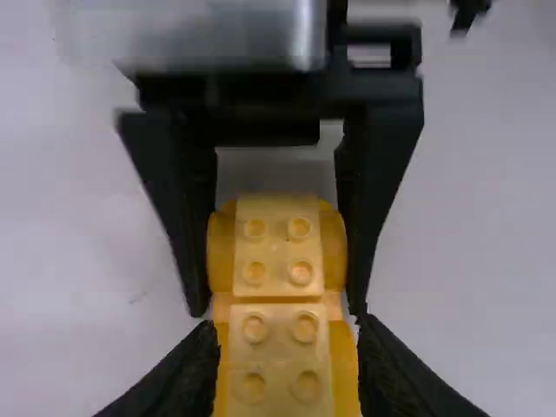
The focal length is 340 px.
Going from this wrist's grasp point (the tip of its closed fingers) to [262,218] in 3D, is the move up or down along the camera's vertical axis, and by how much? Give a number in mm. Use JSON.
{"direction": "up", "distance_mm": 32}

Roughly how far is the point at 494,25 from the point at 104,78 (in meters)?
0.28

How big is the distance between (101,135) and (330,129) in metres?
0.13

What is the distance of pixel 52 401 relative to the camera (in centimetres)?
13.5

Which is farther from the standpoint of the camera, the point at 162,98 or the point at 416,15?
the point at 416,15

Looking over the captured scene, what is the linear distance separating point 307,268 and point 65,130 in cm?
16.5

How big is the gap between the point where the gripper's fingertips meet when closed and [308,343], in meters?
0.01

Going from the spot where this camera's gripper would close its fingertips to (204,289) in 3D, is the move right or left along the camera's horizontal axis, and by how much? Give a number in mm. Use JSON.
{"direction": "left", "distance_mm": 33}

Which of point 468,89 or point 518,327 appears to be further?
point 468,89

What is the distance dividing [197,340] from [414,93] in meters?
0.09

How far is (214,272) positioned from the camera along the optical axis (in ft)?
0.42

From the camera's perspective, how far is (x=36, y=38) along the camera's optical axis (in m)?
0.22

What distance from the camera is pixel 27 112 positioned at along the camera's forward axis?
19.6 centimetres

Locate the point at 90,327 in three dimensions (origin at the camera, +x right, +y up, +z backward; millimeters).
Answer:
(-86, -51, -148)

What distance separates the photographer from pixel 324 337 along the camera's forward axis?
0.339ft

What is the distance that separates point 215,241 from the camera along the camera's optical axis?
5.04 inches

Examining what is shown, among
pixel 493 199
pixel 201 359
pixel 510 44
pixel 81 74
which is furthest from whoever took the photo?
pixel 510 44

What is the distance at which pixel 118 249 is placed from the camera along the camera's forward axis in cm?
16.3

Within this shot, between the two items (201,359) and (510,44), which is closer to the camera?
(201,359)

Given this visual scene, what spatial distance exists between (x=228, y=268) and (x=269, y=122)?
6.3 centimetres

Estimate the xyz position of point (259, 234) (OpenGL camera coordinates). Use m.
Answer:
(-0.010, -0.009, -0.127)

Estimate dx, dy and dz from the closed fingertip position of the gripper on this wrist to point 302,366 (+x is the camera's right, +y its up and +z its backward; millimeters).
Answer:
(5, -11, -4)

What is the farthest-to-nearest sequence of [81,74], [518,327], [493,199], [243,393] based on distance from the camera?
[81,74] > [493,199] > [518,327] > [243,393]

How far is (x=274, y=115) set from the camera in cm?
11.8

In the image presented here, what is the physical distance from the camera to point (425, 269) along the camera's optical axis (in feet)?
0.55

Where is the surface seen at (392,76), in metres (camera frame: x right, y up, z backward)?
(0.033, 0.042, -0.105)

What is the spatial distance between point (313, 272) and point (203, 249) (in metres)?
0.04
